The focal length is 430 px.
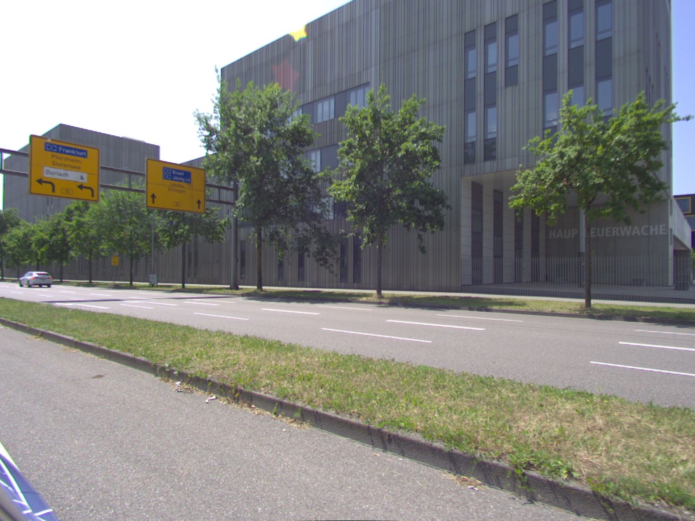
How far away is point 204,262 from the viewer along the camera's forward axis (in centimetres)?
4615

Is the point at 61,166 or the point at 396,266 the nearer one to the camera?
the point at 61,166

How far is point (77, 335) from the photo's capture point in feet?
27.2

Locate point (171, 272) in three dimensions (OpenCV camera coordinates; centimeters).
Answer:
(-2041, 135, 5060)

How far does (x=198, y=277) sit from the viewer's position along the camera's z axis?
153 feet

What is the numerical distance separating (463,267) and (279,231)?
1359 centimetres

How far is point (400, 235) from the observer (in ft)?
98.5

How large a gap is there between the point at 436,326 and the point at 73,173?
21.7m

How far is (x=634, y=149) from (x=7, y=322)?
64.2ft

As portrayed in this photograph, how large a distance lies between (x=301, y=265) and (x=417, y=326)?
26.0 m

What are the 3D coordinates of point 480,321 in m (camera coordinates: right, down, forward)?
(4.11, 1.83, 13.31)

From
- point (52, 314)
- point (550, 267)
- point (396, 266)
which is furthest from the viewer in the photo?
point (550, 267)

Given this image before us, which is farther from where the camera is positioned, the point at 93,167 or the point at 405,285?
the point at 405,285

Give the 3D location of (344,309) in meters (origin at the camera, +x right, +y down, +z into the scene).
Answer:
(-0.12, 1.99, 18.00)

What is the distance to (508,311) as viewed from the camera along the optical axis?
55.0 feet

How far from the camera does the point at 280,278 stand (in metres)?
38.2

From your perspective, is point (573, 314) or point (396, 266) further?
point (396, 266)

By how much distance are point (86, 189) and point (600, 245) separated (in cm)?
3922

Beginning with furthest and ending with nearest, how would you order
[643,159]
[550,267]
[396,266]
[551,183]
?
[550,267] → [396,266] → [551,183] → [643,159]

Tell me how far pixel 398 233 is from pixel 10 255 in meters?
67.2

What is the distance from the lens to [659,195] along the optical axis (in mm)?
14463

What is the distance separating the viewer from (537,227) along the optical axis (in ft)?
136

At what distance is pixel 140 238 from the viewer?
40.1 m
